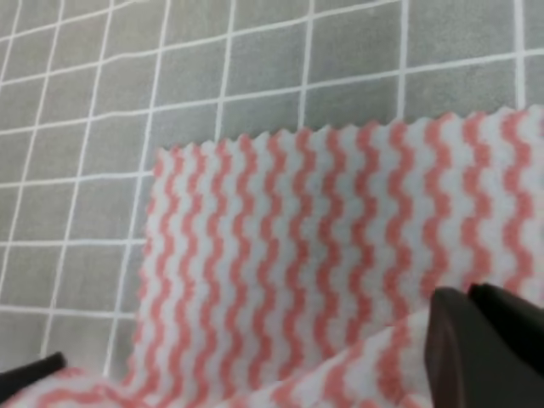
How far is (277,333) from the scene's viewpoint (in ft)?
0.74

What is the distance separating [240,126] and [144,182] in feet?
0.21

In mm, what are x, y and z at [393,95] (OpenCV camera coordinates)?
(58, -55, 232)

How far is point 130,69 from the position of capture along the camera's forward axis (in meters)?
0.32

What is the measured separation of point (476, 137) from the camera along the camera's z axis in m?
0.21

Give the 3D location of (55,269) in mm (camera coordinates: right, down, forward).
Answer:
(-120, 30, 301)

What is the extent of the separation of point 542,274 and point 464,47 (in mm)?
101

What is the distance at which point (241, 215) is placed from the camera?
0.822 ft

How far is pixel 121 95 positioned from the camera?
31.4cm

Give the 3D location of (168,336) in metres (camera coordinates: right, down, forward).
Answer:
(-0.046, 0.057, 0.253)

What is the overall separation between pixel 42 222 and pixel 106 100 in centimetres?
8.4

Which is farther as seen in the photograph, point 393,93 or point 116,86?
point 116,86

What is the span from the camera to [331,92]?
0.25m

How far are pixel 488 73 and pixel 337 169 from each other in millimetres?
72

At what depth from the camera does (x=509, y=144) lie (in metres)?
0.20

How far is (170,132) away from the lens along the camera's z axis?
28.9 cm

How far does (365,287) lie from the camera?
21.3 centimetres

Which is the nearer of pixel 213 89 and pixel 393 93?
pixel 393 93

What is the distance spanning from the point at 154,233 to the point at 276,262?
75 millimetres

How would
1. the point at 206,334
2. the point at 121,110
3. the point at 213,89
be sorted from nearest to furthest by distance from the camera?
the point at 206,334
the point at 213,89
the point at 121,110

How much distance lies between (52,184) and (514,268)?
10.29 inches

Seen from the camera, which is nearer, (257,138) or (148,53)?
(257,138)

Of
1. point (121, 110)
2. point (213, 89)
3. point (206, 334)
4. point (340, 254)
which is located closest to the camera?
point (340, 254)
